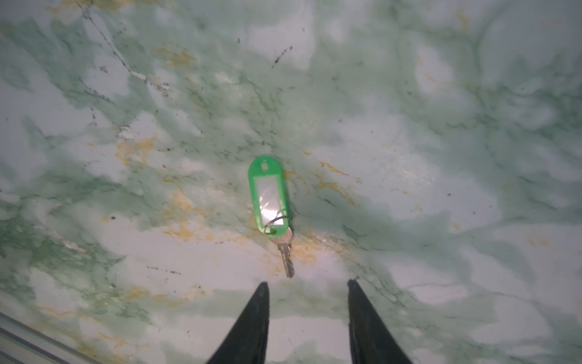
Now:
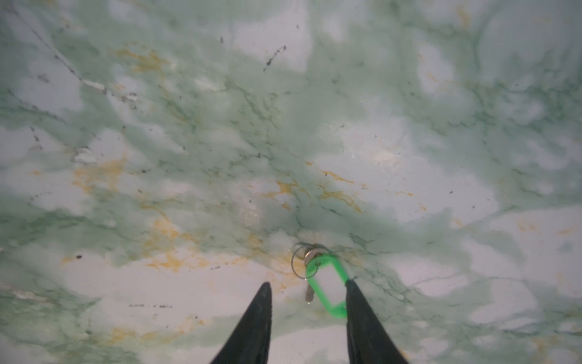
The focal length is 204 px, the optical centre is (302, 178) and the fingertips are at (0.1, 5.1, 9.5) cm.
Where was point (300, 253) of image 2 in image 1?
[295, 239]
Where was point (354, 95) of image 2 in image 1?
[352, 92]
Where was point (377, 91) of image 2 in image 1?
[374, 89]
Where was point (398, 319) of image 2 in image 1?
[390, 322]
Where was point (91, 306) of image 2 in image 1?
[118, 263]
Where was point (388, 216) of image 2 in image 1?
[382, 212]
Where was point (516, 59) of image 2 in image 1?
[522, 63]
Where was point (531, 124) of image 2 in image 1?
[540, 130]
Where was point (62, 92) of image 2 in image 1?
[115, 81]
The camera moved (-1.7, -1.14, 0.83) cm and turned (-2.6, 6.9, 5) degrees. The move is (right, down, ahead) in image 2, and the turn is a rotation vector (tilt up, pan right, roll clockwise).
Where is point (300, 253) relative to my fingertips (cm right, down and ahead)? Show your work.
Match in image 1: (295, 239)
Lens distortion: small
Without the rotation = (295, 239) rotated by (2.6, -6.9, -5) degrees = (275, 231)
Disparity in x = 275 - 300 = -25 px
Pixels from centre = 275 - 302 = -27 px
Depth = (focal length * move right - pixels from centre * move ahead) / disparity = (204 * (-1.7) - (-27) * 0.83) / (-25) = (-346.8 - (-22.41)) / (-25) = -324.39 / (-25) = 13.0 cm
Right of the camera: about -0.2 cm
Down from the camera: about 4.5 cm
Offset = (right, down, depth) - fingertips = (-0.2, 4.5, 13.0) - (0.1, 5.1, 9.5) = (-0.3, -0.6, 3.5) cm
Between the fingers? no
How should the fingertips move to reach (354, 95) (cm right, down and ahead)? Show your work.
Match in image 1: (352, 92)
Lens distortion: small
Without the rotation = (352, 92) rotated by (2.6, -6.9, -5) degrees = (319, 80)
Disparity in x = 319 - 354 = -35 px
Pixels from centre = 319 - 302 = 17 px
Depth = (focal length * move right - pixels from centre * move ahead) / disparity = (204 * (-1.7) - 17 * 0.83) / (-35) = (-346.8 - 14.11) / (-35) = -360.91 / (-35) = 10.3 cm
Right of the camera: about 2.6 cm
Down from the camera: about -3.9 cm
Offset = (right, down, depth) - fingertips = (2.6, -3.9, 10.3) - (0.1, 5.1, 9.5) = (2.5, -9.0, 0.8) cm
Between the fingers? no
